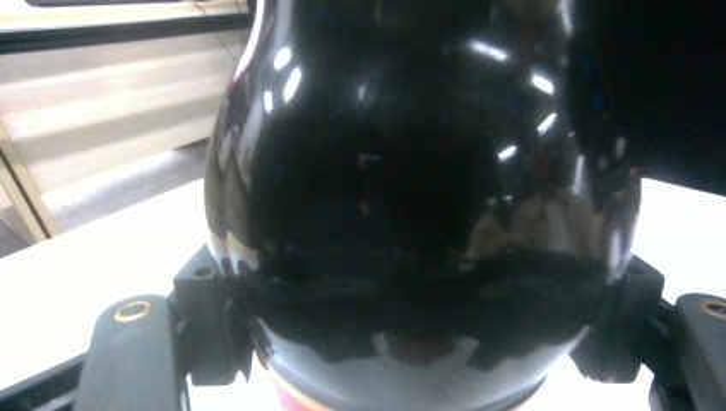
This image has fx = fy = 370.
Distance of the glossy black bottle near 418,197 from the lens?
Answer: 51 millimetres.
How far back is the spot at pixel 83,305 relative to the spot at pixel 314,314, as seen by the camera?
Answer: 172 millimetres.
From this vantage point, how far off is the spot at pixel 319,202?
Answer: 54 millimetres.
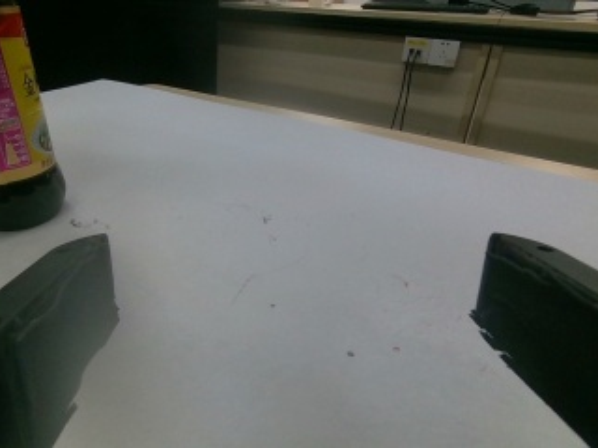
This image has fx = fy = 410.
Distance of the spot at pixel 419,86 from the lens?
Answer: 1459 millimetres.
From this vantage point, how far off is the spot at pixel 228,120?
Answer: 476 millimetres.
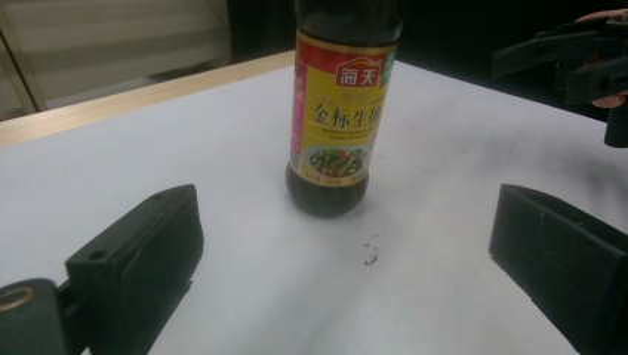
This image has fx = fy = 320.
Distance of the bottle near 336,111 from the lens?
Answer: 191 millimetres.
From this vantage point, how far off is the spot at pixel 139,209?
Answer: 76 millimetres.
